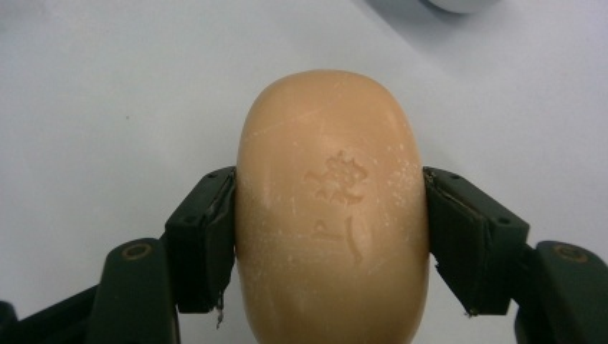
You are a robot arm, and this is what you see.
Depth estimate for the spot at x=331, y=136, please. [centimetres] Roughly is fine.
=> 8cm
Estimate the distance between the camera and the spot at x=336, y=86. [centimetres] Roughly is fine.
=> 9cm
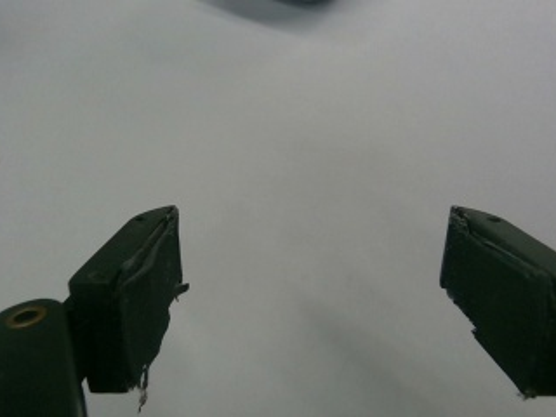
Depth estimate for the spot at x=299, y=214, please. [centimetres] Roughly is fine.
=> 18cm
Estimate the distance between the camera and the spot at x=47, y=30. [centimetres] Roughly is fine.
=> 29cm
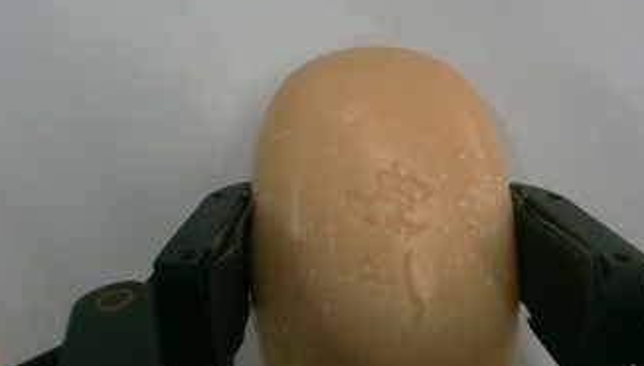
Depth estimate for the spot at x=87, y=147, please. [centimetres] Roughly is fine.
=> 12cm
Estimate the distance between the camera and the spot at x=413, y=18. [centimetres] Roughly is fine.
=> 12cm
